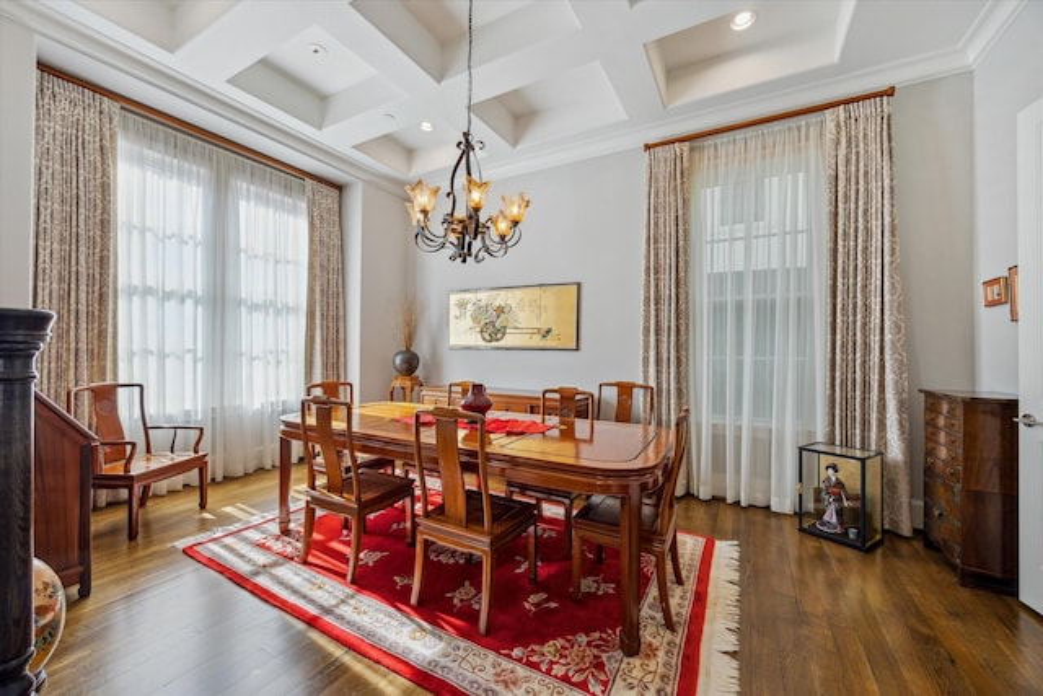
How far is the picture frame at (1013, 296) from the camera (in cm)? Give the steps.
Endpoints: (1012, 265), (1013, 322)
Physical size ≈ 31.3 cm
Size in the image = √((1013 - 1012)² + (322 - 265)²) = 57 px
Focal length ≈ 450 px
Distance = focal length · physical size / size in the image = 450 · 31.3 / 57 = 247.1 cm
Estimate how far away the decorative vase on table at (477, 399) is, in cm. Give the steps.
Endpoints: (462, 397), (492, 406)
Physical size ≈ 18.4 cm
Size in the image = √((492 - 462)² + (406 - 397)²) = 31 px
Distance = focal length · physical size / size in the image = 450 · 18.4 / 31 = 267.1 cm
